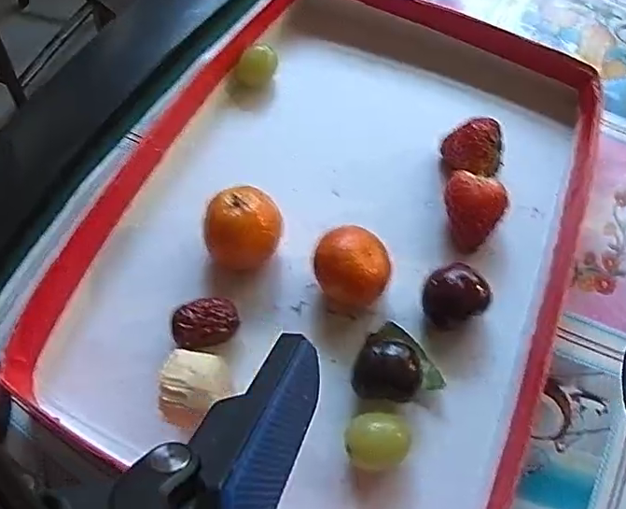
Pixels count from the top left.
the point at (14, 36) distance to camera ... 57.2 in
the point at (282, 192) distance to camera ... 11.0 in
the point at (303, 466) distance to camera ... 8.6 in
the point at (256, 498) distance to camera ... 3.4 in
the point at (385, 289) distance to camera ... 9.4 in
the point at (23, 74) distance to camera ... 50.6 in
